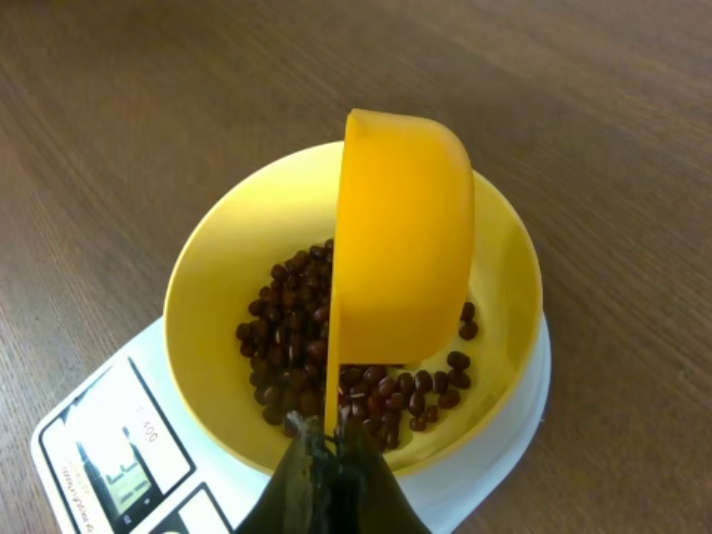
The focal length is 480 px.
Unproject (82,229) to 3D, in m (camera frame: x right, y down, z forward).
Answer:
(-0.174, -0.024, 0.298)

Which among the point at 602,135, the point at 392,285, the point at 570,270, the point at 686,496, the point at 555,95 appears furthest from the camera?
the point at 555,95

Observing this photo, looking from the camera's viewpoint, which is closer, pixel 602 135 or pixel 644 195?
pixel 644 195

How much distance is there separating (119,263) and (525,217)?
0.232m

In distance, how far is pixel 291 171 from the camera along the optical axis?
0.603ft

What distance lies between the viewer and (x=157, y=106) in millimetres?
349

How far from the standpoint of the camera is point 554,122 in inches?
11.21

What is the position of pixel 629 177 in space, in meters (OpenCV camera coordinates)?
(0.145, -0.048, 0.258)

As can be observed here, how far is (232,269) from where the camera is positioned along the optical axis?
18.5 centimetres

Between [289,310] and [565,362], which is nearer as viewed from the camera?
[289,310]

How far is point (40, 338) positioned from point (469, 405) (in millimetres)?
235

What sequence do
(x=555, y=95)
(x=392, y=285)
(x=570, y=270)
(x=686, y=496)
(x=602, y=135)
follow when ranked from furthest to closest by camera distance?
1. (x=555, y=95)
2. (x=602, y=135)
3. (x=570, y=270)
4. (x=686, y=496)
5. (x=392, y=285)

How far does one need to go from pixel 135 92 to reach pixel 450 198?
13.56 inches

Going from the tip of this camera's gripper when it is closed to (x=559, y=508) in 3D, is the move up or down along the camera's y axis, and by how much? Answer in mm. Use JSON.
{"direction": "down", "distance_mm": 58}

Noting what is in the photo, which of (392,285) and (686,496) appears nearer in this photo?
(392,285)

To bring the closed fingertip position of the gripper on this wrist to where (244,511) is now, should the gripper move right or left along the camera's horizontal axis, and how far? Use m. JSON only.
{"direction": "left", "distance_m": 0.039}

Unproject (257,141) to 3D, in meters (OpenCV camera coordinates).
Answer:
(-0.065, -0.082, 0.314)

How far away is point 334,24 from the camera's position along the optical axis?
366mm

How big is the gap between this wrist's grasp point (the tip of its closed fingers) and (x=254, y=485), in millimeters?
108

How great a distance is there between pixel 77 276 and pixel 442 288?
25.7 cm

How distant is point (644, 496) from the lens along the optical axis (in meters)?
0.185

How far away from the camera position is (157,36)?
0.397m

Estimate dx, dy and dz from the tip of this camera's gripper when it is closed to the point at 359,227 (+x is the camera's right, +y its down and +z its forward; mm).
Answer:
(4, -42, 0)

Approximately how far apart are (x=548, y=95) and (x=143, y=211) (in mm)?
260

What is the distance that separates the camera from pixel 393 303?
9.8 centimetres

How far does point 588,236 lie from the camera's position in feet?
0.802

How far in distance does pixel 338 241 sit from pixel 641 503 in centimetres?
17.1
